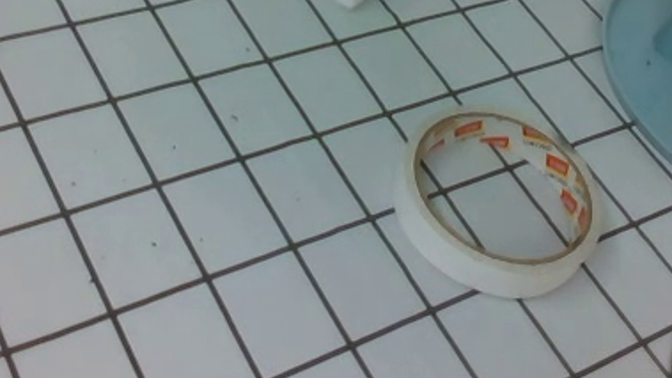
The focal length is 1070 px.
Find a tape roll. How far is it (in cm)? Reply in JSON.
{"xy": [481, 270], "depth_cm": 43.1}
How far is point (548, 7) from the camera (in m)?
0.578
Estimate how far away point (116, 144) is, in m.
0.447
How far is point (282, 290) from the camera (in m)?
0.420
